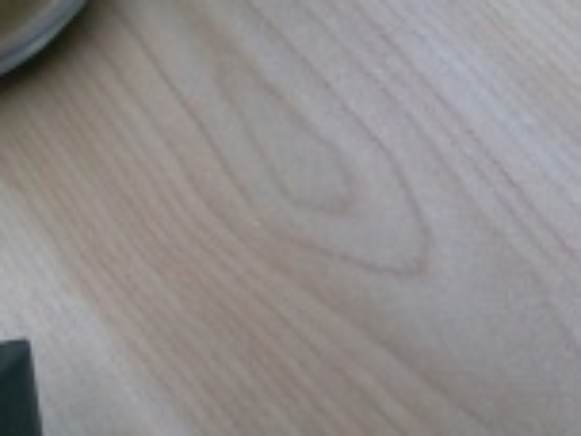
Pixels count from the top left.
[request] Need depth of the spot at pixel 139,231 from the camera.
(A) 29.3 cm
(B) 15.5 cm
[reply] B
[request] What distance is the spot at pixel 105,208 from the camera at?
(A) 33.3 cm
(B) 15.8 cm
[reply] B
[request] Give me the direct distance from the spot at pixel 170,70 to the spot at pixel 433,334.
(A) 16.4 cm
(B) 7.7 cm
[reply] B
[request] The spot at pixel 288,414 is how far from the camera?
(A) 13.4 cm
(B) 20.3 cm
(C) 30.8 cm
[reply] A
